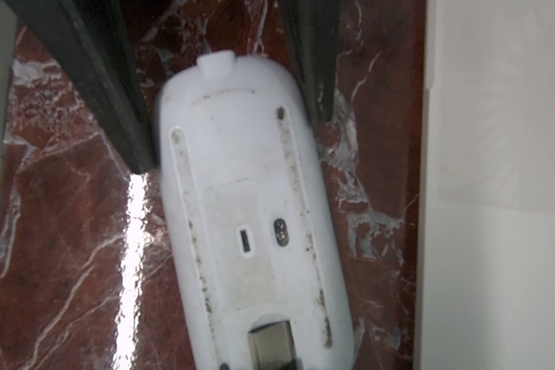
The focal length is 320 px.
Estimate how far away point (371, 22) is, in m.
0.135
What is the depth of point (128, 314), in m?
0.118
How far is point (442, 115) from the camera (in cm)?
12.5
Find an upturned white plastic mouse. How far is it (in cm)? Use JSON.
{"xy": [249, 209], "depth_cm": 9.8}
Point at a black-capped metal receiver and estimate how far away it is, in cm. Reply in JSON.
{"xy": [271, 351], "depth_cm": 9.6}
